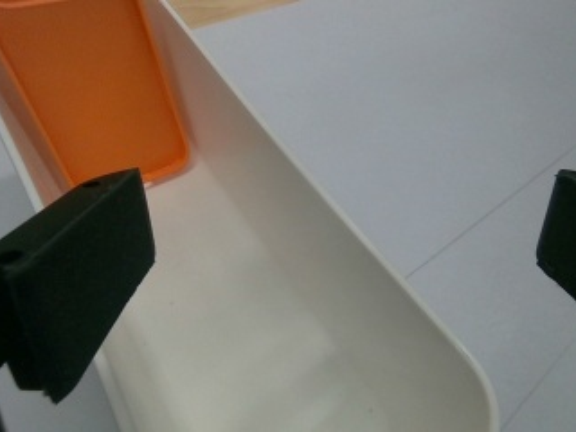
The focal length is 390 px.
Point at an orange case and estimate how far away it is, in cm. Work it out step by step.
Location: (74, 49)
Edge pixels: (26, 101), (156, 58)
Size in pixels = sqrt((156 - 26)^2 + (101 - 58)^2) = 137 px
Real size: about 7.2 cm
Distance = focal length * real size / size in pixels = 390 * 7.2 / 137 = 20.5 cm
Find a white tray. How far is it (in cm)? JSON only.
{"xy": [276, 337], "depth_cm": 21.3}
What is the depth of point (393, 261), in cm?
25.3
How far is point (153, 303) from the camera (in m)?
0.213
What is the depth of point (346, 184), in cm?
28.4
